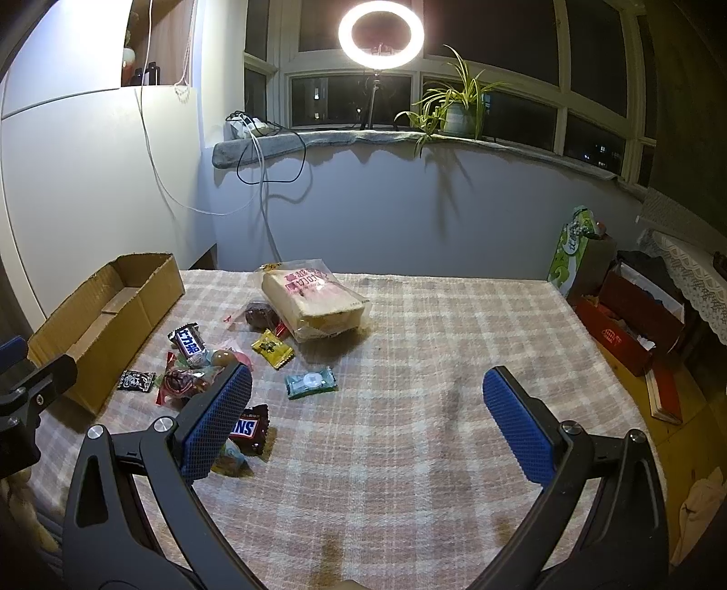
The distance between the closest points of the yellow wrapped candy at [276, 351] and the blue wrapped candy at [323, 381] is 2 cm.
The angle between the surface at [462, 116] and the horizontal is 87 deg.
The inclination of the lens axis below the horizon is 34 deg.
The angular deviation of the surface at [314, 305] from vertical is 77 deg.
